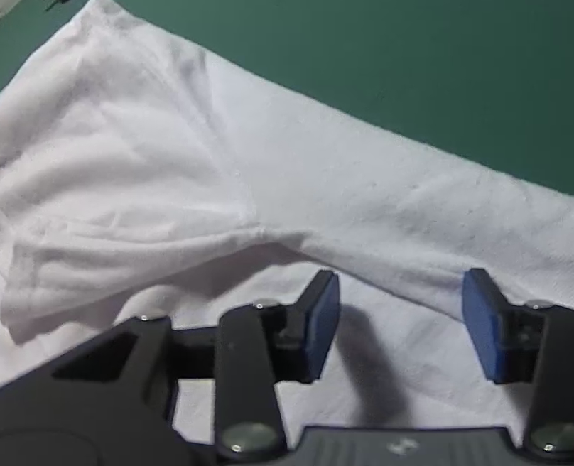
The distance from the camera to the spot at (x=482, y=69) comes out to 21.4 cm.
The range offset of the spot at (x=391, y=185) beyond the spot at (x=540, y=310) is 8.6 cm.
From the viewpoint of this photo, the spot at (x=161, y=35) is 28.4 cm away.
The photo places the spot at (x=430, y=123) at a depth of 20.8 cm.
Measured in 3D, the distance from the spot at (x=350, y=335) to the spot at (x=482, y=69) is 13.2 cm.
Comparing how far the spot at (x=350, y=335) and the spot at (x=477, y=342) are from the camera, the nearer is the spot at (x=477, y=342).
